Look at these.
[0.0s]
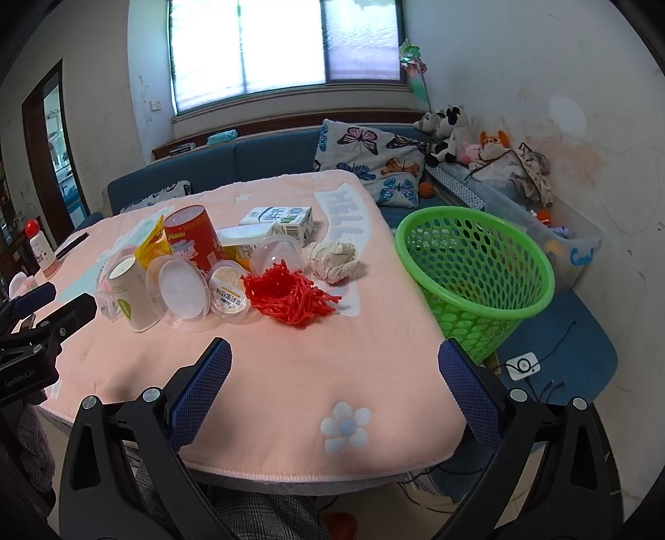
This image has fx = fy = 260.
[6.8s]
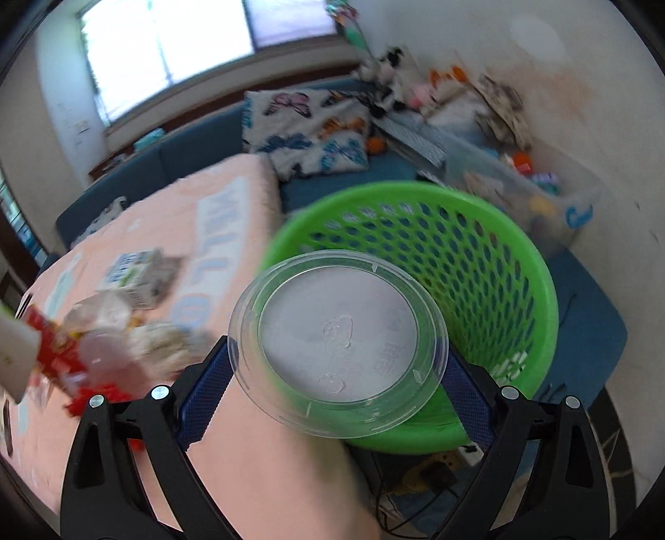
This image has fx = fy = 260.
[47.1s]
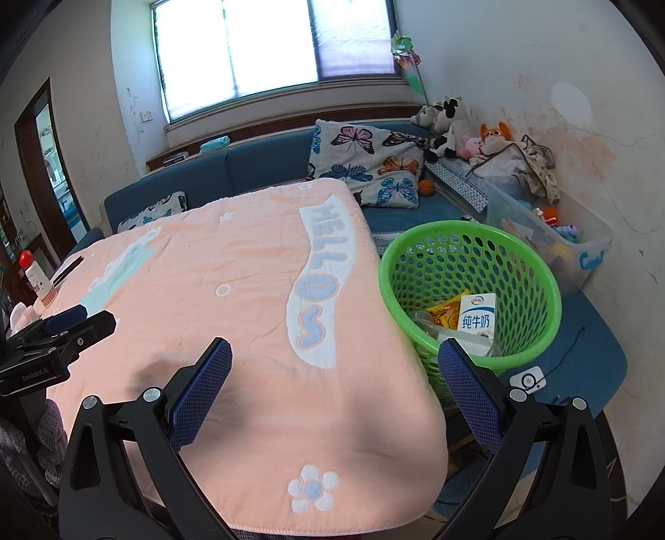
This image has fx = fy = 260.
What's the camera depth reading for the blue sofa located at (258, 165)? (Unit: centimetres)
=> 128.2 centimeters
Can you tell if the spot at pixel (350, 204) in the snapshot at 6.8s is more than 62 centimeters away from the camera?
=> no
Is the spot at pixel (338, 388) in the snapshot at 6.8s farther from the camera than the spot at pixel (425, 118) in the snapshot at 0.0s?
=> no
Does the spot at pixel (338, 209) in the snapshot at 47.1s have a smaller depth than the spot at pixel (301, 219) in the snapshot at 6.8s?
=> no
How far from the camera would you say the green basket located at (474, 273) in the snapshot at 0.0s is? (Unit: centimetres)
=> 48.8 centimeters
